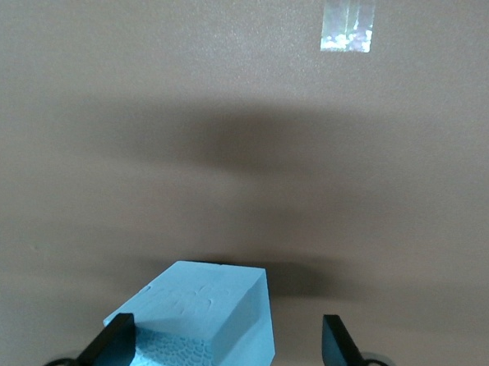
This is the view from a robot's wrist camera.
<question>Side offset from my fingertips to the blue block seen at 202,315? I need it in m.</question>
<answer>0.012m left</answer>
